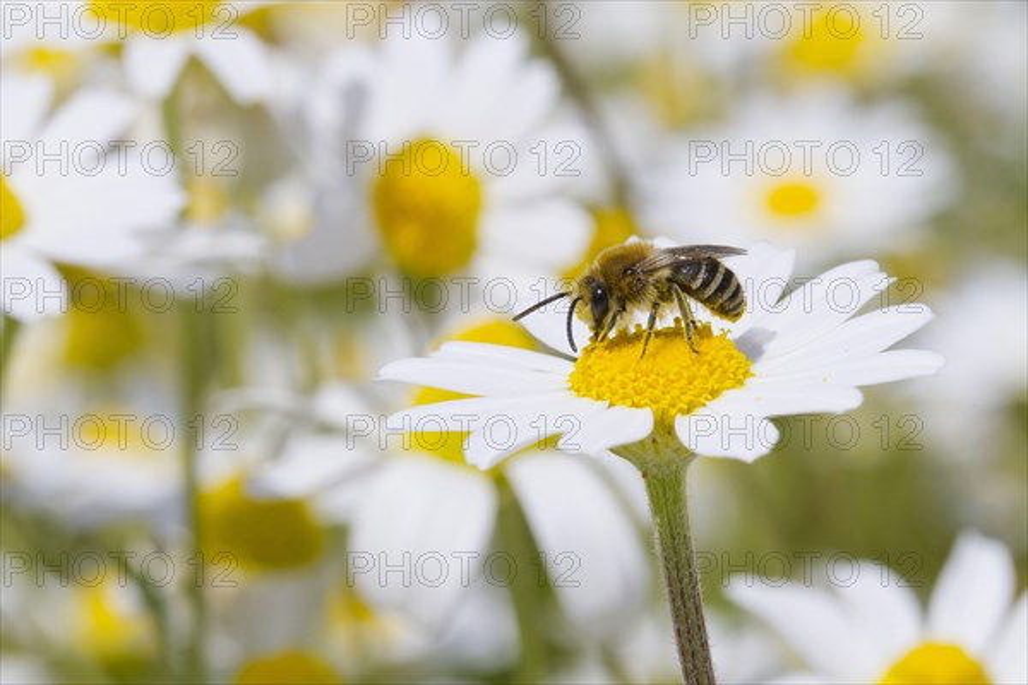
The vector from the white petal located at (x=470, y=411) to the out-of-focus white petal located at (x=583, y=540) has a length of 2 inches.
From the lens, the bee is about 6 inches away.
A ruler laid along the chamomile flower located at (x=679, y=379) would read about 1 inch.
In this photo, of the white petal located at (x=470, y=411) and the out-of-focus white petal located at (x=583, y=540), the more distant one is the out-of-focus white petal.
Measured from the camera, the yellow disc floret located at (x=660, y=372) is 6 inches away.
